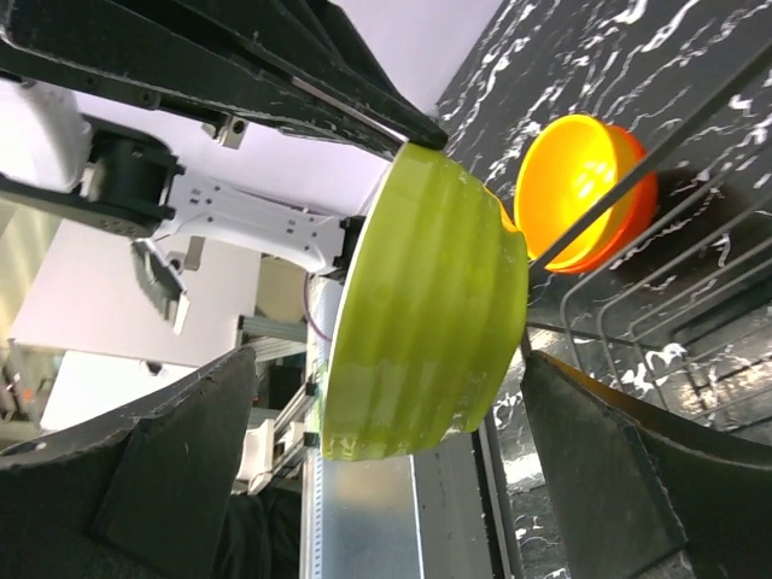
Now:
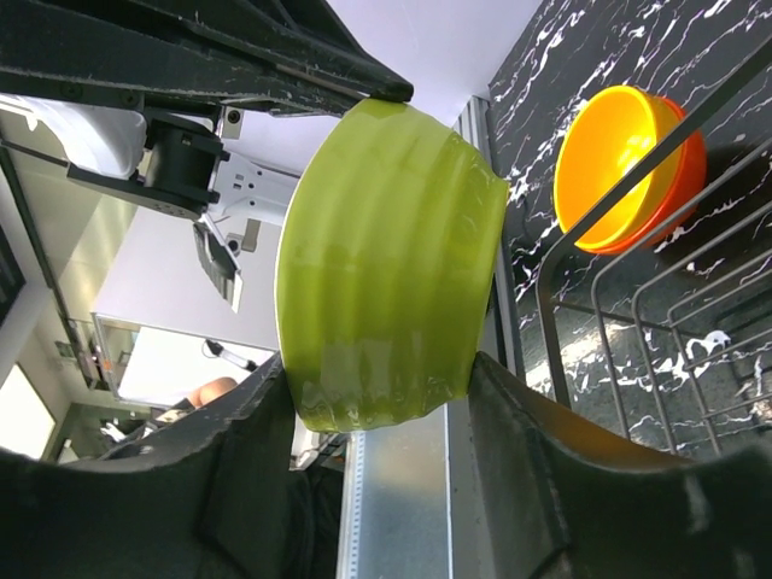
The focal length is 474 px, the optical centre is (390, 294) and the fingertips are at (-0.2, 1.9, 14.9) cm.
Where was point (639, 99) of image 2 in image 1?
[596, 128]
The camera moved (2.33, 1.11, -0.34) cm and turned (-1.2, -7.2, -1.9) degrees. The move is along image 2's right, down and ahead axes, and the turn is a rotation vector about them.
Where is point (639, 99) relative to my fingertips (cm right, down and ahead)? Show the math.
Match in image 1: (596, 128)
Lens distortion: small
Corrected for the turn = (596, 128) rotated by (1.2, 7.2, 1.9) degrees = (679, 114)
Disparity in x = 679 - 639 = 40 px
Pixels from centre = 679 - 390 = 289 px
Depth = (focal length * move right - pixels from centre * move ahead) / disparity = (474 * 2.33 - 289 * (-0.34)) / 40 = (1104.42 - (-98.26)) / 40 = 1202.68 / 40 = 30.1 cm
Right of the camera ≈ 16.1 cm
Down from the camera ≈ -12.5 cm
Offset = (right, down, depth) - fingertips = (16.1, -12.5, 30.1) - (-0.2, 1.9, 14.9) = (16.3, -14.4, 15.2) cm
Between the fingers? no
